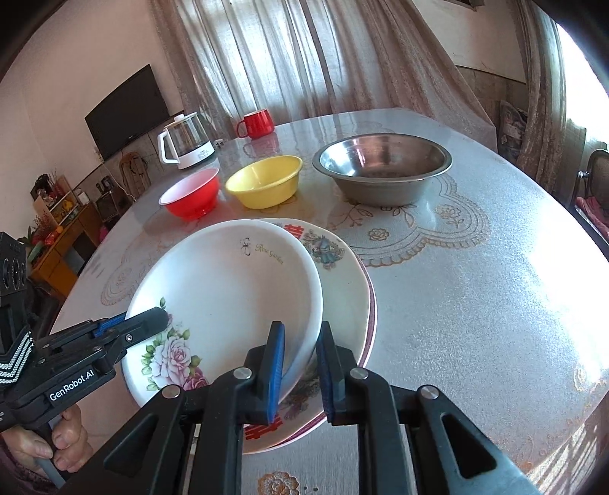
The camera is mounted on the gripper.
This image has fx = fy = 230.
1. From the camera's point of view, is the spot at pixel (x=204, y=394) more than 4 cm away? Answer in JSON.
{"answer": true}
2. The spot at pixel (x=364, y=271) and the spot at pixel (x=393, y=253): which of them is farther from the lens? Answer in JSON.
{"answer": "spot at pixel (x=393, y=253)"}
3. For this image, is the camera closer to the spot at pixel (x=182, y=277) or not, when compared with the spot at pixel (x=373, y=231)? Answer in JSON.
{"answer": true}
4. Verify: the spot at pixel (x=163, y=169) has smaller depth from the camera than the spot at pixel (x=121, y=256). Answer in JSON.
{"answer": false}
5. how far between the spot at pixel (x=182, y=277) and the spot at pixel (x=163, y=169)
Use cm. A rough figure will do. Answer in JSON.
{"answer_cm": 233}
